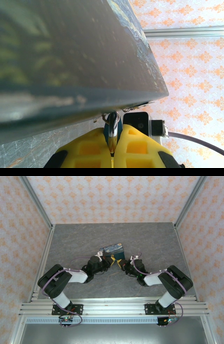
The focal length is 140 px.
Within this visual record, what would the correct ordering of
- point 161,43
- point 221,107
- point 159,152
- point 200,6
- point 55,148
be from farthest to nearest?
1. point 161,43
2. point 221,107
3. point 200,6
4. point 55,148
5. point 159,152

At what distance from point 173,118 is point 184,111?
6.0 cm

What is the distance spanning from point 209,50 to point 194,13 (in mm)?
194

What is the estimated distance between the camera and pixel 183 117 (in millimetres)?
626

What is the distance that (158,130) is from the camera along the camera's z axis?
199mm

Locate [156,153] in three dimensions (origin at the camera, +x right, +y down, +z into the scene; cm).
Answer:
(2.0, 3.1, 6.0)

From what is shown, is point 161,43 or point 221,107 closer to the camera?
point 221,107

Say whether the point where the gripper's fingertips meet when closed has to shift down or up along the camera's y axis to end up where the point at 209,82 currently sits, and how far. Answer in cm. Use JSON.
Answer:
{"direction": "up", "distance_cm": 4.3}

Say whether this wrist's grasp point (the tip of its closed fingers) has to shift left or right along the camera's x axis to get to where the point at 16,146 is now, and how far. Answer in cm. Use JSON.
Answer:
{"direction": "left", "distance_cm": 9.7}

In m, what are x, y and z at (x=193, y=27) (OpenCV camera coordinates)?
(0.409, -0.279, 0.668)

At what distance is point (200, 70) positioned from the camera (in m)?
0.647

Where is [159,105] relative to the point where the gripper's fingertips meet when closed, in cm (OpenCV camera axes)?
(23.9, 6.6, 57.2)

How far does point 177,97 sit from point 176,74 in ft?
0.369

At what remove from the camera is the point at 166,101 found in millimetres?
661

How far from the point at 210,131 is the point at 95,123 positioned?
1.786 ft

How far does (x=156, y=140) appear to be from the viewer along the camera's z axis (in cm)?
19.7

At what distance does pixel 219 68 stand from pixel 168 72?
220mm

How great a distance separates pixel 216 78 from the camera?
0.620 metres

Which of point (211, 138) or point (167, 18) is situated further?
point (167, 18)

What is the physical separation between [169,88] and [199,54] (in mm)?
217

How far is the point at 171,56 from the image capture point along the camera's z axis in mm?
701

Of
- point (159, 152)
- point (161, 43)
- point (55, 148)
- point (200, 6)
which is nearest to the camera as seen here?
point (159, 152)

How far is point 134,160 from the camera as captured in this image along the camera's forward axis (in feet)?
0.191

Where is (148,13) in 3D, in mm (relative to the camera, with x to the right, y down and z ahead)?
(175, -323, 623)

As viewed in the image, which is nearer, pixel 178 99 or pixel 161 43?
pixel 178 99

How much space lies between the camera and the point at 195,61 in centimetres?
66.1

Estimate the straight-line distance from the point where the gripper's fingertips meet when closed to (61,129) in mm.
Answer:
140
